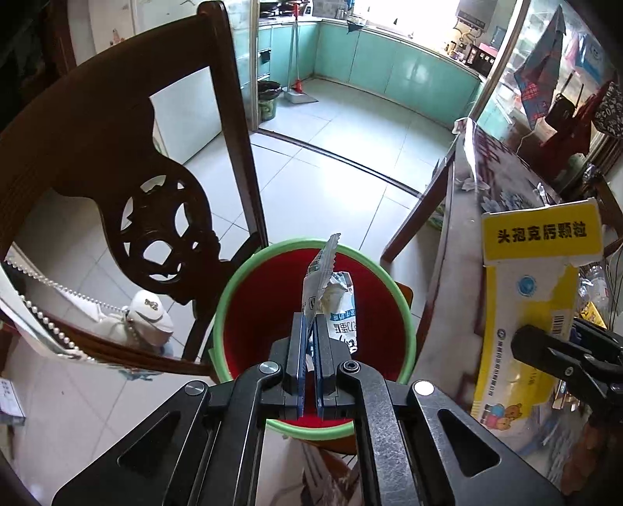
Roughly how far is the dark carved wooden chair near x=129, y=187 from point x=466, y=341 in the actual scene (m)? Answer in a sentence.
The dark carved wooden chair near x=129, y=187 and point x=466, y=341 are 0.388 m apart.
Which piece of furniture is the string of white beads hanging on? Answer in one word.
Chair
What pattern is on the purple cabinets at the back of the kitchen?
The kitchen cabinets are not purple; they are turquoise and look plain.
Could you tell me how far apart point x=205, y=95 and point x=318, y=72 really are (m)? Answer in a sentence.
Taking depth into account, point x=205, y=95 and point x=318, y=72 are 1.652 m apart.
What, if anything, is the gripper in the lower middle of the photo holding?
It is holding a crumpled silvery-white wrapper or packet.
How far apart are point x=267, y=281 and point x=150, y=188 in real space, point to point (m)? Answer in a sentence.
A straight line from point x=267, y=281 to point x=150, y=188 would be 0.199 m long.
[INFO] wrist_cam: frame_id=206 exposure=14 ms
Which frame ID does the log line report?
The log line reports frame ID 206.
